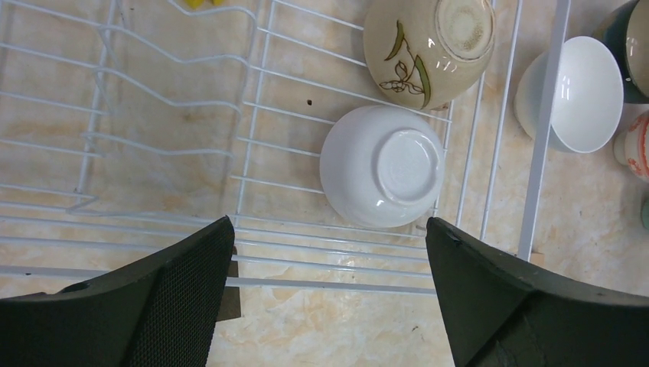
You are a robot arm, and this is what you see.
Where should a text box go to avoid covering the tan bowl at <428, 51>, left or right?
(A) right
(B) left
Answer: (B)
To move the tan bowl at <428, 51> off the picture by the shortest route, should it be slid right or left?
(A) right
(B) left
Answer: (A)
